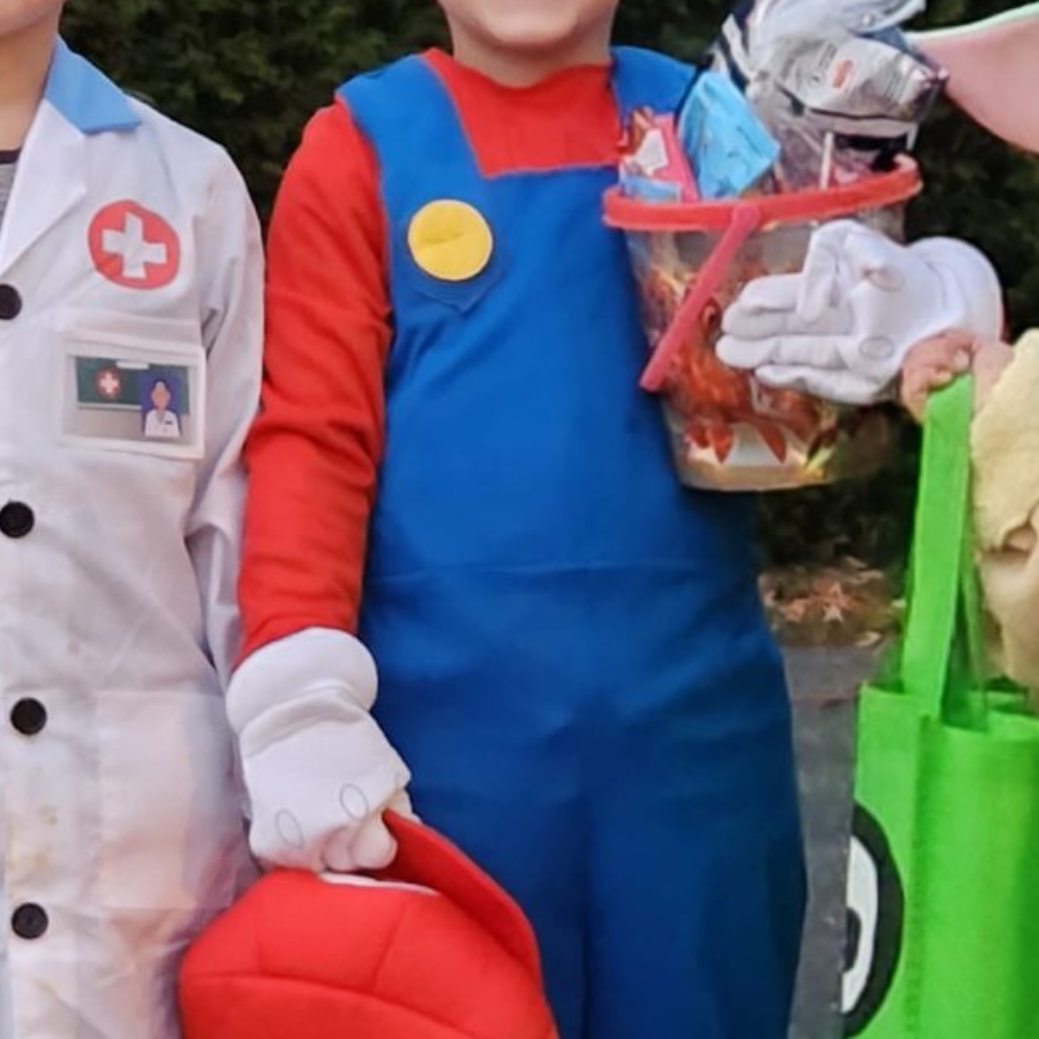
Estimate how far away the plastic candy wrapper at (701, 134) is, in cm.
283.4
